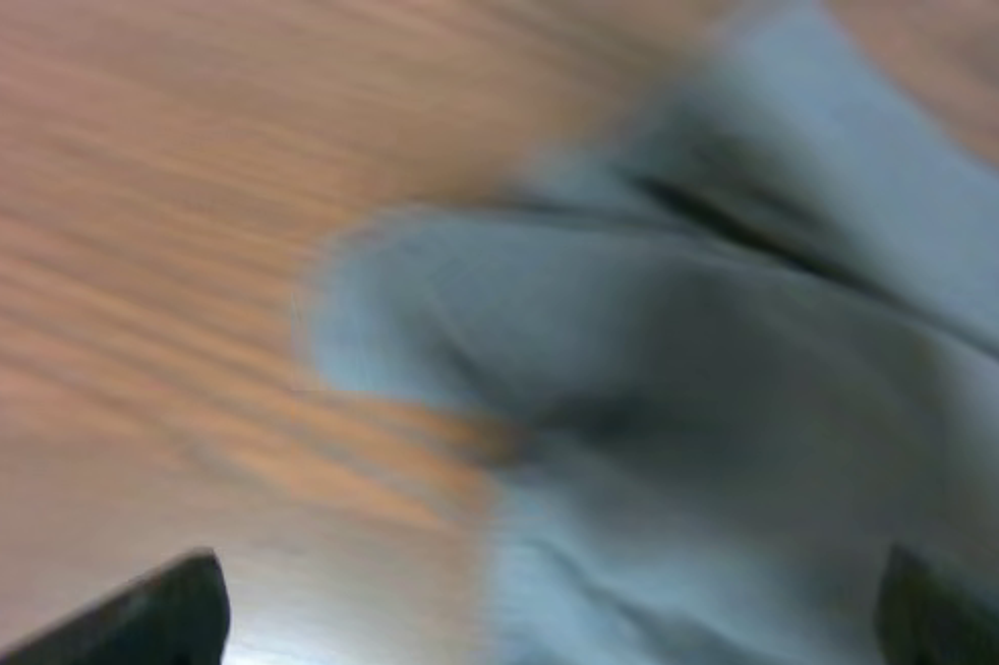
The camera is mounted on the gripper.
fingertips to the grey cloth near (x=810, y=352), forward component along the gripper's axis only? No need to be exact. Say it as you would aloud.
Seventeen centimetres
how much to nudge the hand left or right for the grey cloth
No need to be exact. Say it as you would aloud.
Eleven centimetres to the right
